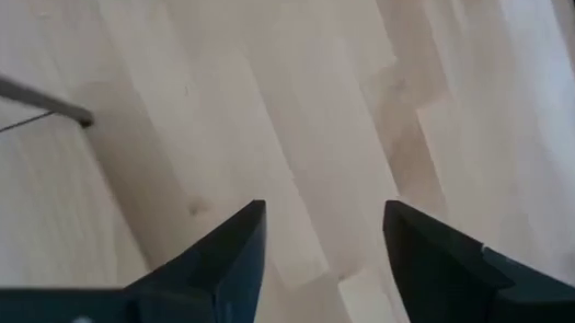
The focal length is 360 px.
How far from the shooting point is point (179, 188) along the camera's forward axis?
0.967 ft

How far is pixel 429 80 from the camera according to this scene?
0.357 m

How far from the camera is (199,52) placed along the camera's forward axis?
29.7cm

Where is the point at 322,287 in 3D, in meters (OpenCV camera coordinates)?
(0.033, 0.118, 0.331)

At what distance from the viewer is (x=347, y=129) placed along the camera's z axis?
0.334m

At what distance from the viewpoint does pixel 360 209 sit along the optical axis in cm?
33.9

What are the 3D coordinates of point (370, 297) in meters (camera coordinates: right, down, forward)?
(0.081, 0.133, 0.344)

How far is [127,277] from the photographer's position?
24.4cm

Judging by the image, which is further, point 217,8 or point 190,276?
point 217,8

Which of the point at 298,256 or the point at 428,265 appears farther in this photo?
the point at 298,256

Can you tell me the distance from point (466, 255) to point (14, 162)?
0.260m

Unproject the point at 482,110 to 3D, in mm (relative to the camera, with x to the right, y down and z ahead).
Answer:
(207, -55, 374)

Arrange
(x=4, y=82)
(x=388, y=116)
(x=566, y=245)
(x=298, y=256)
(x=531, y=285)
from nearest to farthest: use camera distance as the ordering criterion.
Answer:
(x=531, y=285)
(x=4, y=82)
(x=298, y=256)
(x=388, y=116)
(x=566, y=245)

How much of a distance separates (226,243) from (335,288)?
0.925 ft

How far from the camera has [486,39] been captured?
0.374 m

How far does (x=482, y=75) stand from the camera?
0.373 metres

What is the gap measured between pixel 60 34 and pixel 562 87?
0.506 m

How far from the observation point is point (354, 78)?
0.335m

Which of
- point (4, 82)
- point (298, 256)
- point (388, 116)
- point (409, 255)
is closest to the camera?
point (409, 255)

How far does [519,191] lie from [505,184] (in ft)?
0.071

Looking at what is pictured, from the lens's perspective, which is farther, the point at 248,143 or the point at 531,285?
the point at 248,143

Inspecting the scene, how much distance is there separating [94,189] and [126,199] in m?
0.048

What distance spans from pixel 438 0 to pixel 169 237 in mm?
344
